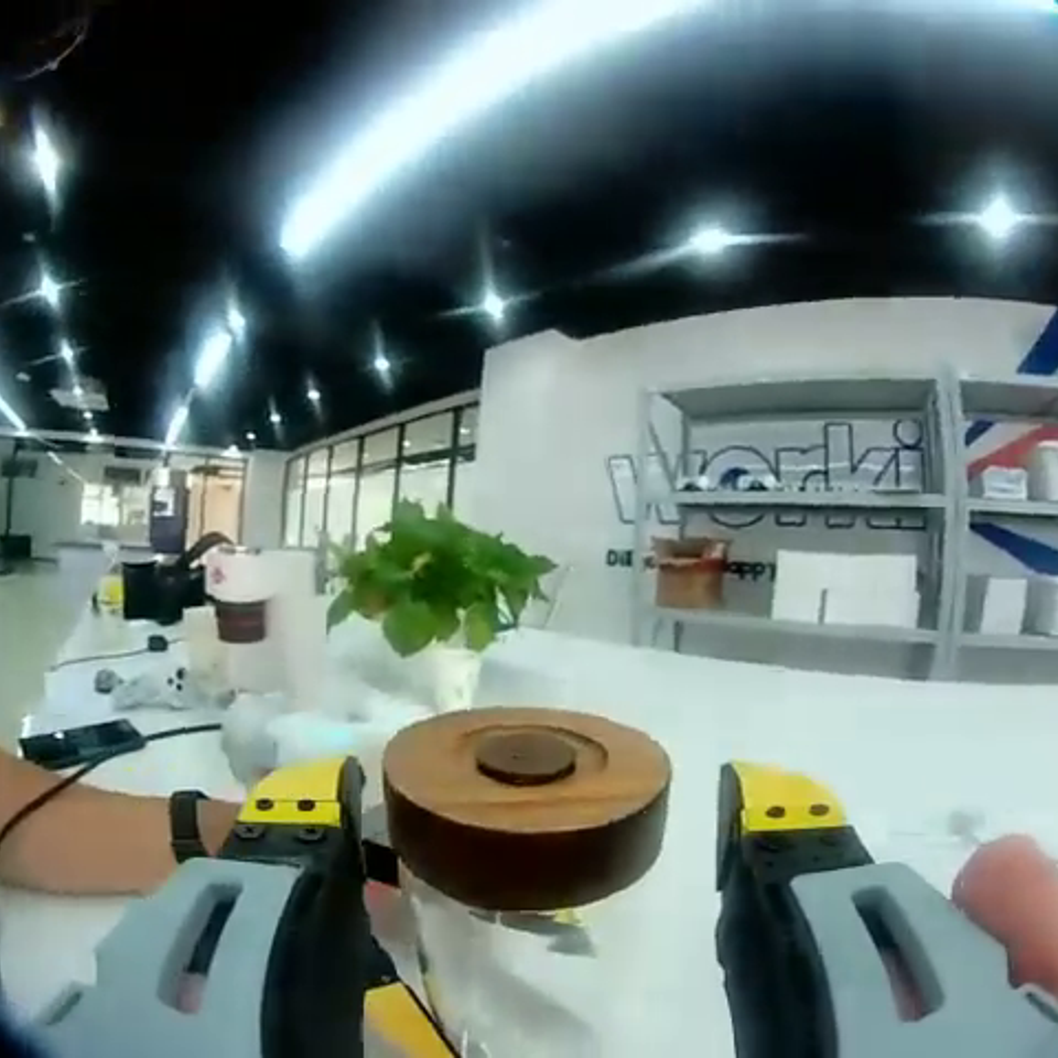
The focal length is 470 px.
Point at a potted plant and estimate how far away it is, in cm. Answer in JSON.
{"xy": [446, 585], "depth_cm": 70.2}
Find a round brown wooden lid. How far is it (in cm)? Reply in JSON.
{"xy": [521, 810], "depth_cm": 8.5}
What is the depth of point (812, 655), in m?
2.063
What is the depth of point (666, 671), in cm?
89.4
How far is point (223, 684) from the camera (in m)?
0.482
